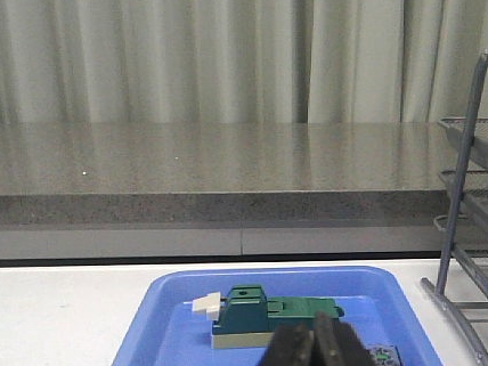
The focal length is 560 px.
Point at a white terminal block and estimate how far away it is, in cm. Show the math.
Location: (209, 303)
Edge pixels: (192, 306), (220, 306)
Size in the image = 220 - 192 = 28 px
Physical size ~ 2.8 cm
Distance = focal length * physical size / size in the image = 560 * 2.8 / 28 = 56.0 cm
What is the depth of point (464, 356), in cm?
52.0
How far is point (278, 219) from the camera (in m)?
0.72
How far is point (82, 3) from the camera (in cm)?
118.8
